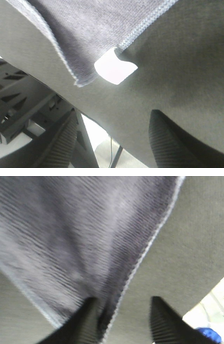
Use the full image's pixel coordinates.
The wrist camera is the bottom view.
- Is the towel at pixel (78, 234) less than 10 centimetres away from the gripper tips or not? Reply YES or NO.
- YES
